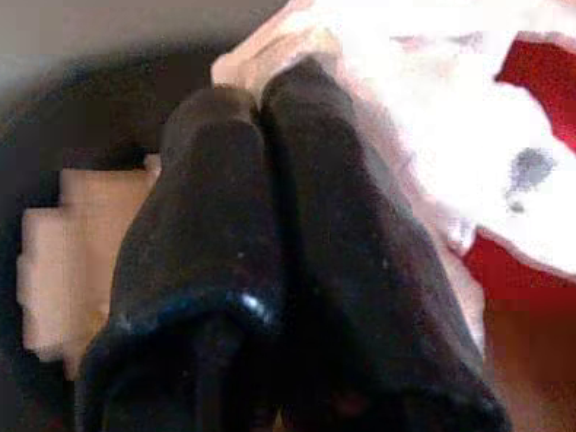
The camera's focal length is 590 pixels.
pixel (477,60) depth from viewpoint (m): 0.100
lens-to-pixel (29,269) distance (m): 0.413
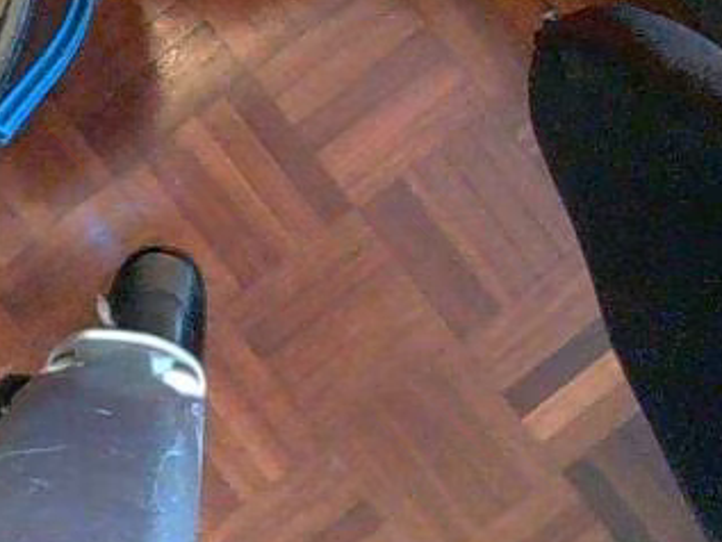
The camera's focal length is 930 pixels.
pixel (48,315) depth from viewpoint (m): 0.643
lens-to-parquet at (413,281) distance (m): 0.664
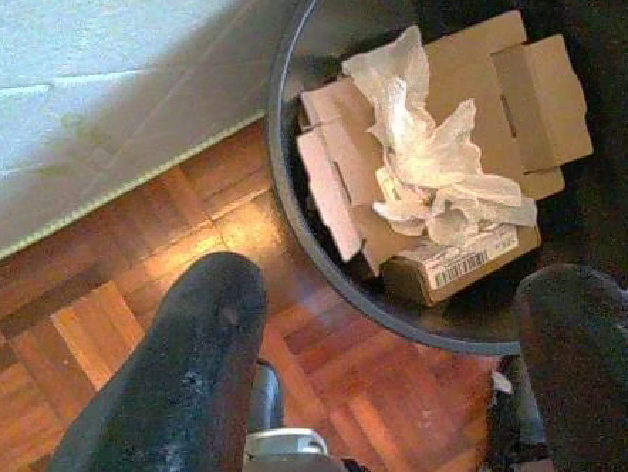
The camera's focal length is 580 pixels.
the crumpled white tissue at (428,158) depth from viewpoint (m): 0.456
lens-to-pixel (210,236) distance (m): 0.631
